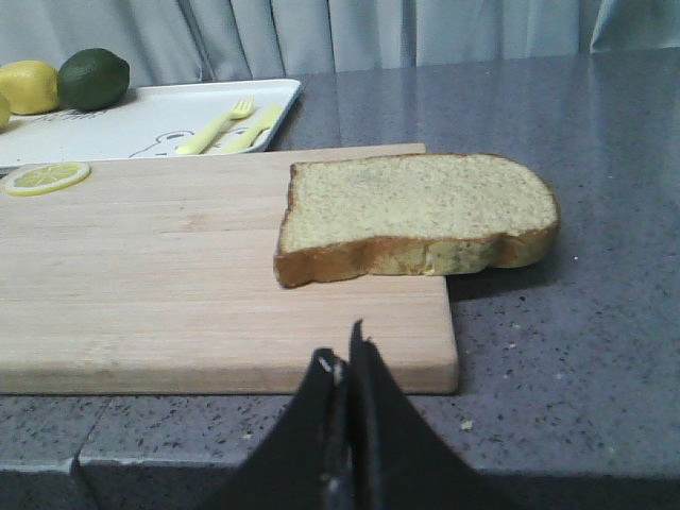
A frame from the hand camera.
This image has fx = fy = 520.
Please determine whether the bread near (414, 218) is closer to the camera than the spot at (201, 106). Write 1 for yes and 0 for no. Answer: 1
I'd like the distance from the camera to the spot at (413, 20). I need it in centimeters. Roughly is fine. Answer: 71 centimeters
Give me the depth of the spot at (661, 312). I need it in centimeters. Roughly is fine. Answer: 23 centimeters
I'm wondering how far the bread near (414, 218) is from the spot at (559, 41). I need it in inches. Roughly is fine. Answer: 22 inches
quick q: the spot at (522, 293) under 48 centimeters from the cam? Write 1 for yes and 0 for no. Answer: 1
